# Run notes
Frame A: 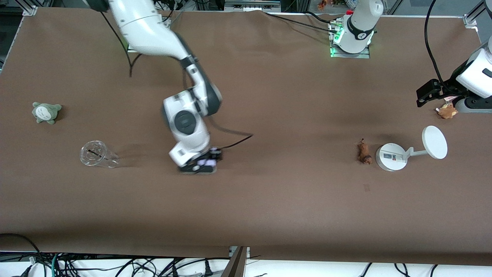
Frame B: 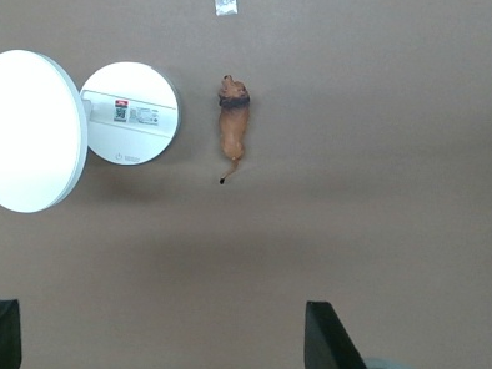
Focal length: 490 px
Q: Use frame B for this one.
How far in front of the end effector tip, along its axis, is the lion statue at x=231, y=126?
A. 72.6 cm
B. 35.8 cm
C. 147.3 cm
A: B.
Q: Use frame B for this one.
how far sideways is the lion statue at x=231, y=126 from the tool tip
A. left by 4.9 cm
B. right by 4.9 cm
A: B.
